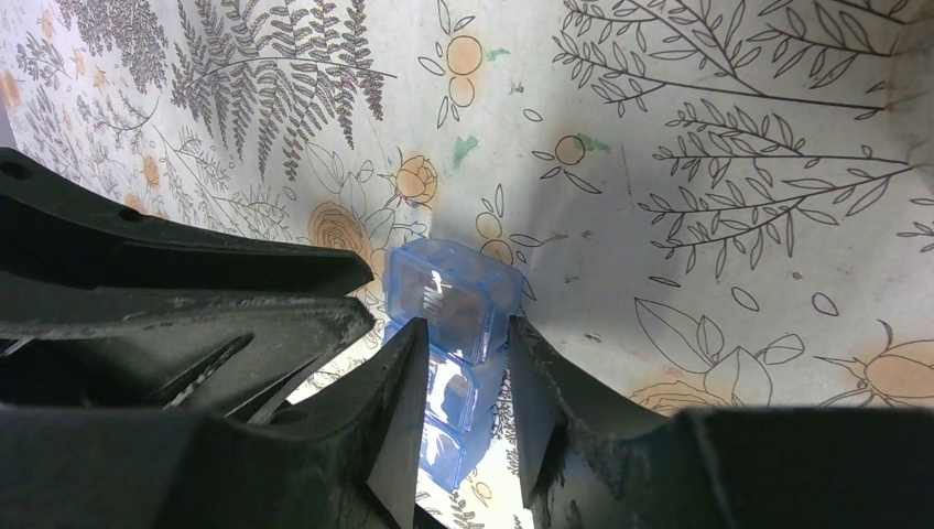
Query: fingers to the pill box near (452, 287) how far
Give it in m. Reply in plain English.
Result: Distance from the claw tips to the pill box near (452, 287) is estimated at 0.018 metres.
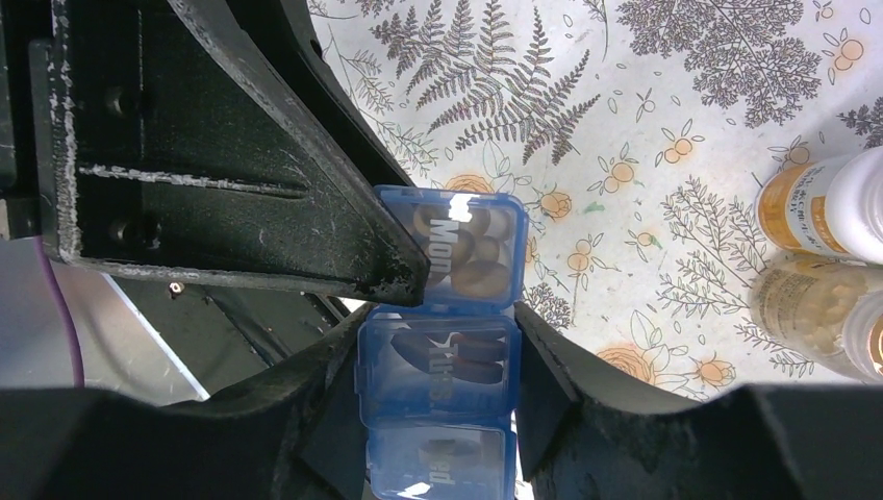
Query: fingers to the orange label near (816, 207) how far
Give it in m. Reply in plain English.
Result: Distance from the claw tips to the orange label near (816, 207) is estimated at 0.174 metres.
